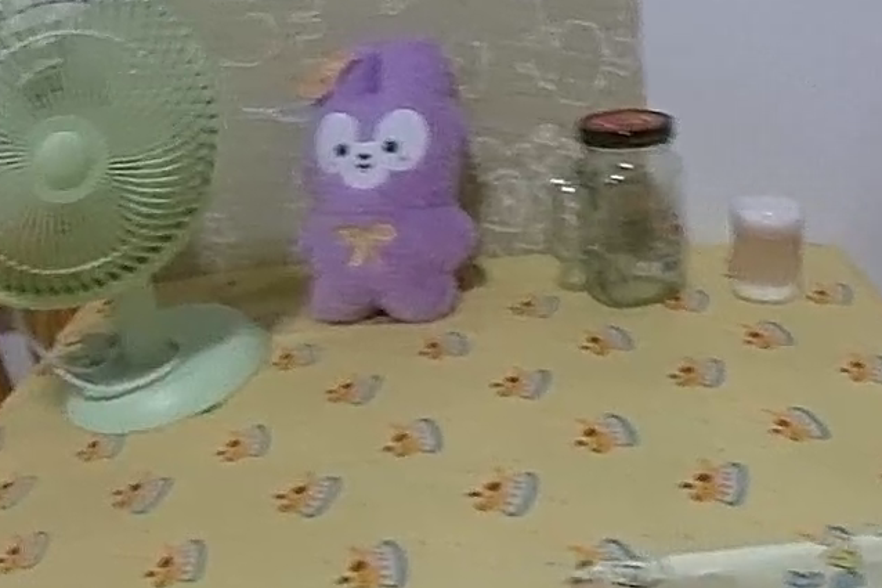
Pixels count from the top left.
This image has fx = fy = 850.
is the green desk fan down or up from the yellow cloth at (423, 545) in the photo? one word answer
Format: JSON
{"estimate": "up"}

As seen in the frame, should the purple plush rabbit be carried up or down to reach the yellow cloth at (423, 545)? Format: JSON
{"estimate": "down"}

To place the yellow cloth at (423, 545) at the green desk fan, which direction across the image would it travel, left or right? Format: JSON
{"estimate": "left"}

Which direction, right or left, would a robot push the purple plush rabbit to get it to the green desk fan? Format: JSON
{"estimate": "left"}

Is the purple plush rabbit narrow enough to be grasped by fingers that can open only to 12 inches? Format: JSON
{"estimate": true}

Which is it for the green desk fan to reach the purple plush rabbit: farther from the camera, or closer to it? Format: JSON
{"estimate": "farther"}

